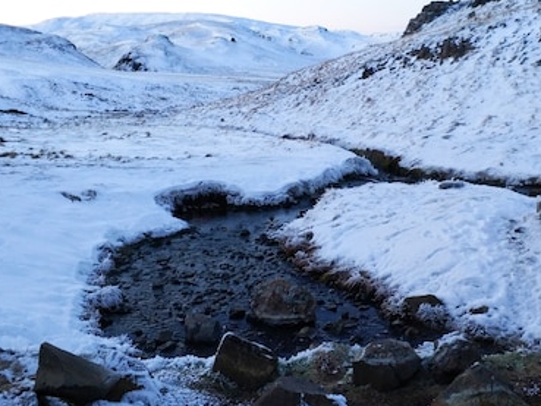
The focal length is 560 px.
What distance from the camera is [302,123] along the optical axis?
35.5 m

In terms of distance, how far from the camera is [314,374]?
24.4 feet

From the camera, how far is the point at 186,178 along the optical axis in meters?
19.9

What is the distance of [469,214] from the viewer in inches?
510

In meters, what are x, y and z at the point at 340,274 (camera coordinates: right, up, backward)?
(1.49, -1.50, -11.79)

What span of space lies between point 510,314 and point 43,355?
22.8 feet

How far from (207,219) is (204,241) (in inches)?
94.6

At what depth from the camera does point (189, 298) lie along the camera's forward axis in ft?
36.9

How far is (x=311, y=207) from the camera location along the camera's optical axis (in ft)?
59.2

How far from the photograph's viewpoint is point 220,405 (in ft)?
22.4

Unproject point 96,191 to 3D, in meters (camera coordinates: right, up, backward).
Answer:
(-5.07, 0.37, -17.44)

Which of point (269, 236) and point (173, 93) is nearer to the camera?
point (269, 236)

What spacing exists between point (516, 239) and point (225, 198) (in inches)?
390

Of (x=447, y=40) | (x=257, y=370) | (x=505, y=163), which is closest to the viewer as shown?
(x=257, y=370)

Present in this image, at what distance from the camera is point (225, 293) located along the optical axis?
11389 millimetres

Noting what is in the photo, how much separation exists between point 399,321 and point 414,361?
2.79 m

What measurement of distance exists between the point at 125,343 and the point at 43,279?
2942 millimetres

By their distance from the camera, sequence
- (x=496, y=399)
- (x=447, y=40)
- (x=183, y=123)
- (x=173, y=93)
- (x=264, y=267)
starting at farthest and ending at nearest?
(x=173, y=93) > (x=183, y=123) > (x=447, y=40) > (x=264, y=267) > (x=496, y=399)

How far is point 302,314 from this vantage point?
9950mm

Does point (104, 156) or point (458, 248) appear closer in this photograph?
point (458, 248)

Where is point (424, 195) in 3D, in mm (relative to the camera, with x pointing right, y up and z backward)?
(4428, 206, -15798)

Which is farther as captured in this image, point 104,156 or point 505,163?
point 104,156

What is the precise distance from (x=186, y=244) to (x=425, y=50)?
2699 centimetres
